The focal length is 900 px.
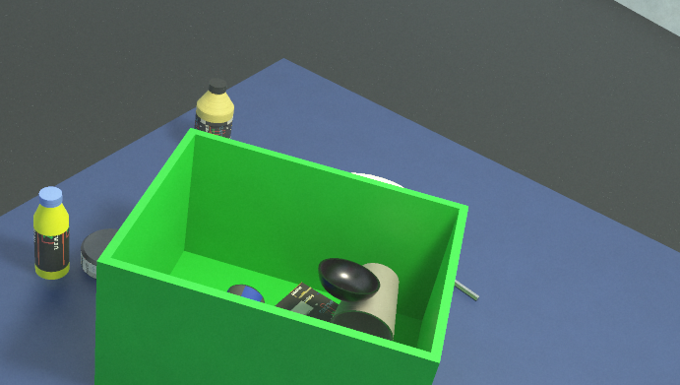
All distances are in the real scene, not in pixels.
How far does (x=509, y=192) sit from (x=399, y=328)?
1.475 feet

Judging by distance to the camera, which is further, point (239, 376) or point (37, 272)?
point (37, 272)

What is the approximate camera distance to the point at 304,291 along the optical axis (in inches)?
50.90

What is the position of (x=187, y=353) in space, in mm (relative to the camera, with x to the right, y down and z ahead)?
(-181, 192, 1064)

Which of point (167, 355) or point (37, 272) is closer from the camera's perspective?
point (167, 355)

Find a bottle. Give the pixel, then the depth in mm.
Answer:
[51,235], 1227 mm

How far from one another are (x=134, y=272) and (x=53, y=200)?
26.1 cm

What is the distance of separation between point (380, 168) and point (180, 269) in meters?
0.463

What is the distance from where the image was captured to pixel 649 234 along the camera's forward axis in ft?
8.842

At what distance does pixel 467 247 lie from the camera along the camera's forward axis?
150.3cm

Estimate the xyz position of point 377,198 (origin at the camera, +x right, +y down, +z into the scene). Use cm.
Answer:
(5.1, 0.8, 123.2)

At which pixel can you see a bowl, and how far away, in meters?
(347,280), 1.203 meters

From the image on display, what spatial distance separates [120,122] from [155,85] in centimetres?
24.7

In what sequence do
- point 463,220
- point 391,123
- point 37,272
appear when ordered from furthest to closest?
point 391,123 → point 37,272 → point 463,220

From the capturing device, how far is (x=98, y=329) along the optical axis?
1074 mm

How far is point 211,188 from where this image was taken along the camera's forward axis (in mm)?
1288

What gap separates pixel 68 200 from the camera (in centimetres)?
141.7

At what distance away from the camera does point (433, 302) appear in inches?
47.14

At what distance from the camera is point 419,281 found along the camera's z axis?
1.299 metres
